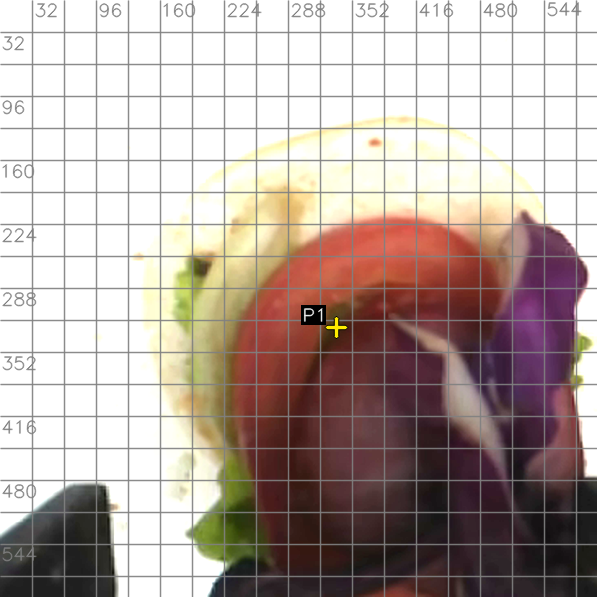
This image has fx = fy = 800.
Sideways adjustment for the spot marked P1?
left: 1 millimeter
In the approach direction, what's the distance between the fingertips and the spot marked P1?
36 millimeters
